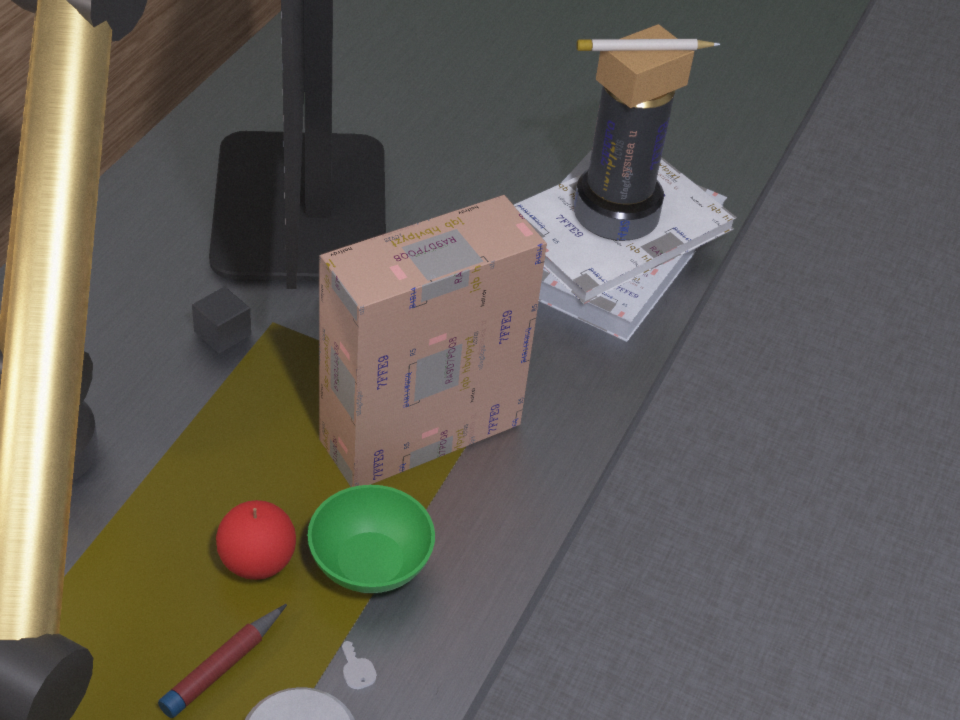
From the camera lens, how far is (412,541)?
1.227 meters

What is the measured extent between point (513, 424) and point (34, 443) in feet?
1.543

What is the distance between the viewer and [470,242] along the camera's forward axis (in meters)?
1.176

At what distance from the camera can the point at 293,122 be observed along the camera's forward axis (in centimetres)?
113.0

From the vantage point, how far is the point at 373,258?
1155 mm

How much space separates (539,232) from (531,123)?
23.1 centimetres

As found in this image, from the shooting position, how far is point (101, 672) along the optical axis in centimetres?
113.5

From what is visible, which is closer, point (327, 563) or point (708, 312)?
point (327, 563)

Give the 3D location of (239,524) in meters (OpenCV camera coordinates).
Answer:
(-0.186, 0.128, 1.171)

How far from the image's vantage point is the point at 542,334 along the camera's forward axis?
1.423m

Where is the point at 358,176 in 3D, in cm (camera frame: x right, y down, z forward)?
(-12.4, -18.8, 154.5)

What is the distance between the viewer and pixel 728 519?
2.210 m

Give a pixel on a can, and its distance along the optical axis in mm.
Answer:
[628,148], 1388 mm

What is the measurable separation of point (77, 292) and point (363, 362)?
237 millimetres

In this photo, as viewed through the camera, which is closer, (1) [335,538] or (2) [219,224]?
(1) [335,538]

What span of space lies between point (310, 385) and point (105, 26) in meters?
0.410

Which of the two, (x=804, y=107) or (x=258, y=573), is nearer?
(x=258, y=573)

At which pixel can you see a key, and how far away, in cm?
[357, 669], 115.2 cm

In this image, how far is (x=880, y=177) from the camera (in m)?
2.797
